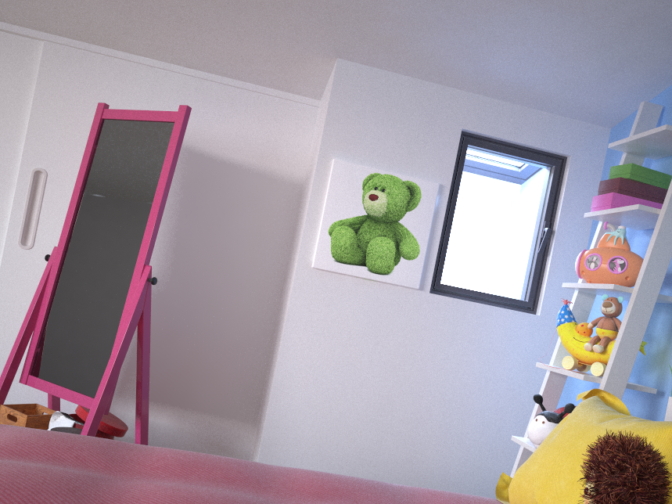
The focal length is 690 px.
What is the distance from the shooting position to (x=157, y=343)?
3019 mm

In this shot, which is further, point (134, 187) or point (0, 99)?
point (0, 99)

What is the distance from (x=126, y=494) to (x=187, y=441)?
181 cm

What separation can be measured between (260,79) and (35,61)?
95cm

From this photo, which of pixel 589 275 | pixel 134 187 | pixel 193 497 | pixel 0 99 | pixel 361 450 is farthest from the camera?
pixel 0 99

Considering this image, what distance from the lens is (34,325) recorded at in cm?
267

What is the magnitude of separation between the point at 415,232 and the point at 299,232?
1.59ft

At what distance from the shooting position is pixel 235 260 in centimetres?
309

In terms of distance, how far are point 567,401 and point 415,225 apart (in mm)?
968

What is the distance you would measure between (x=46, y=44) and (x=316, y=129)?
46.7 inches

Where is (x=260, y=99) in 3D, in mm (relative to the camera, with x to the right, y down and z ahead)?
(-334, -672, 3130)

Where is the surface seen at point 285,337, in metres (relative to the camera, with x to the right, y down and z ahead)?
(-0.20, 0.34, 2.75)

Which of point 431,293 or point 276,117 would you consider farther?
point 276,117

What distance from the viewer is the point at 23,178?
9.68ft

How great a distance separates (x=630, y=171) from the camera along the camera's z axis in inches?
96.1

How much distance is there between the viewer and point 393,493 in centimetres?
165

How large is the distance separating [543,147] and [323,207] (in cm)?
97

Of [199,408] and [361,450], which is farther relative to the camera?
[199,408]

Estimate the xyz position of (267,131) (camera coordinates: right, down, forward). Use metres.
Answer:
(-0.30, -0.54, 3.13)

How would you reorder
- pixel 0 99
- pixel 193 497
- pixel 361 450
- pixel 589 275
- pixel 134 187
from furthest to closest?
pixel 0 99 > pixel 361 450 > pixel 134 187 > pixel 589 275 > pixel 193 497

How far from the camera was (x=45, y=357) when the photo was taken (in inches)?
103

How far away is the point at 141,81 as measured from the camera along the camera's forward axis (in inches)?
120

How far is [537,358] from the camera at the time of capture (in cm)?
292
